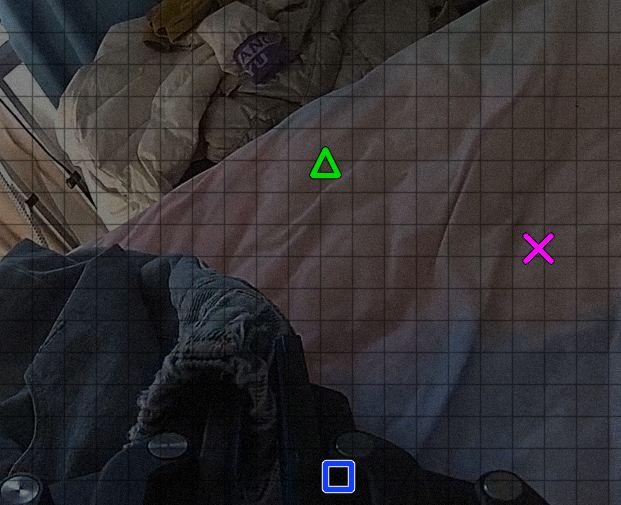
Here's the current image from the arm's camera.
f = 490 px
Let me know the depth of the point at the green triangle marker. 0.402 m
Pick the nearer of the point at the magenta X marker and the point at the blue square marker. The point at the blue square marker
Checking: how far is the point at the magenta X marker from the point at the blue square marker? 0.244 m
